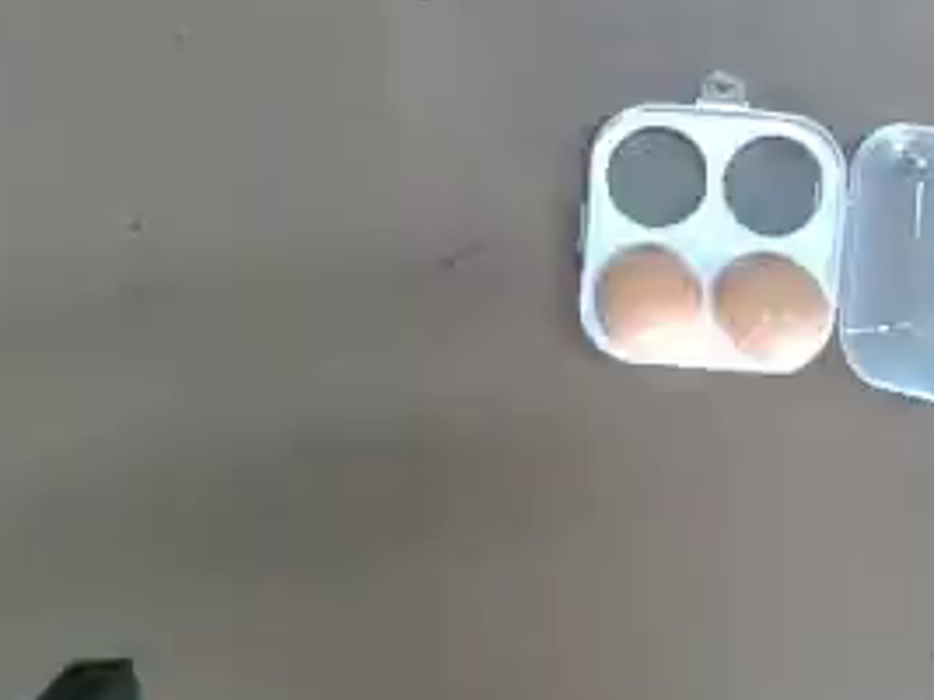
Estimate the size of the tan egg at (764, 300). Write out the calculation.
Physical span ≈ 4.8 cm
Edges: (730, 266), (816, 353)
Span in the image = √((816 - 730)² + (353 - 266)²) = 122 px
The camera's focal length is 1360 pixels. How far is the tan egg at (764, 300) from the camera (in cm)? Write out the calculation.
Depth = focal length × physical span / span in the image = 1360 × 4.8 / 122 = 53.5 cm
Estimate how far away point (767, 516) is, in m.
0.581
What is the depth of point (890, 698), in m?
0.585
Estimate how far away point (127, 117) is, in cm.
57.3
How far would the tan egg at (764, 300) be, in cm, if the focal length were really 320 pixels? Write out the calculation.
Depth = focal length × physical span / span in the image = 320 × 4.8 / 122 = 12.6 cm
